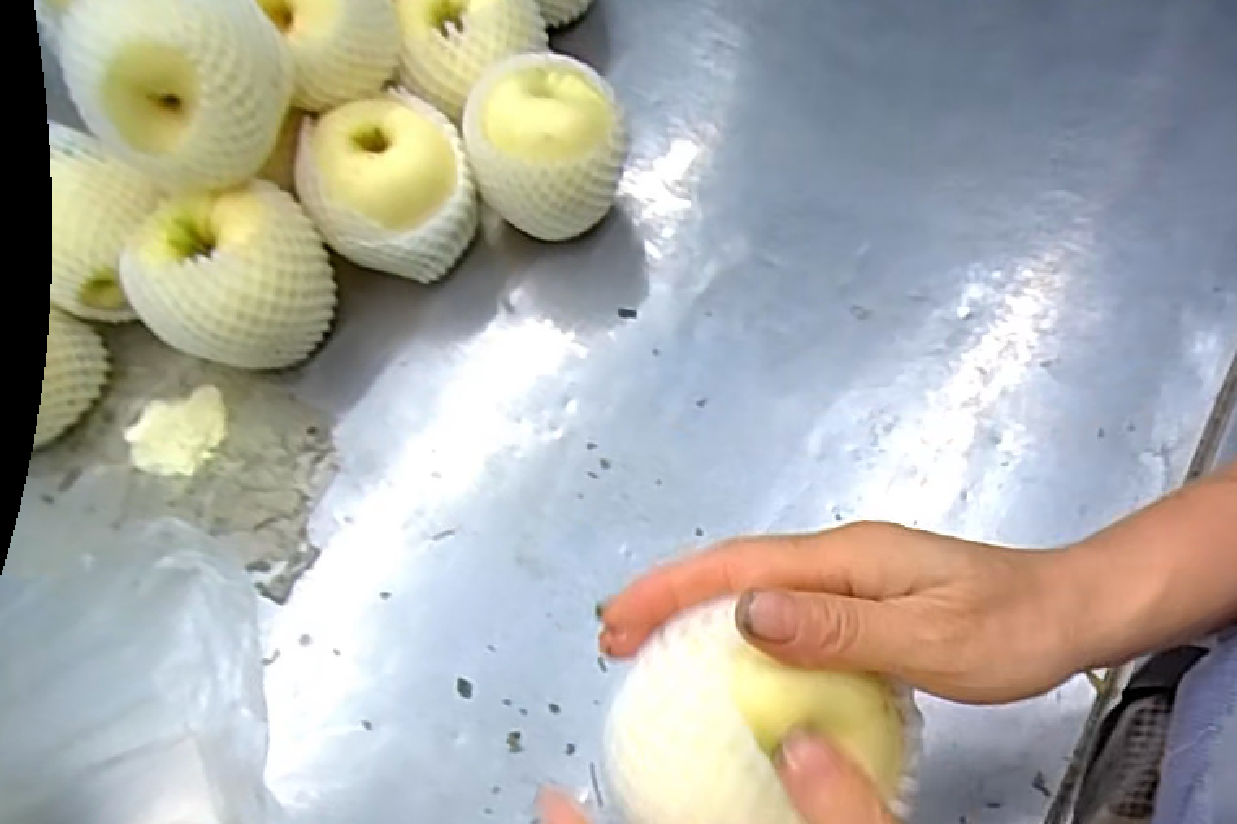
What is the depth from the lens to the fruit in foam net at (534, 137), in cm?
55.4
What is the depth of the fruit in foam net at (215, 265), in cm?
52.2
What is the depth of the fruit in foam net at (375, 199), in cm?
54.7
